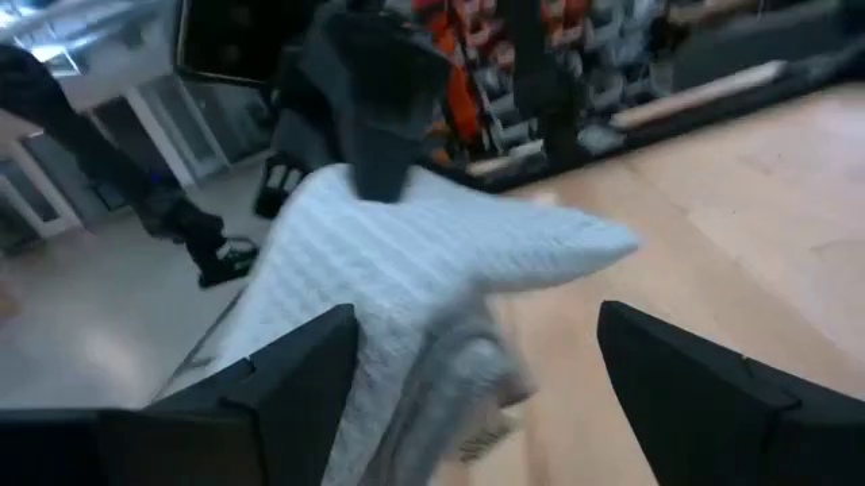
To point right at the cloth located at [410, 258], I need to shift 1.8 centimeters left and 0.7 centimeters up.
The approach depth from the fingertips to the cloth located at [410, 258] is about 2.1 centimeters.
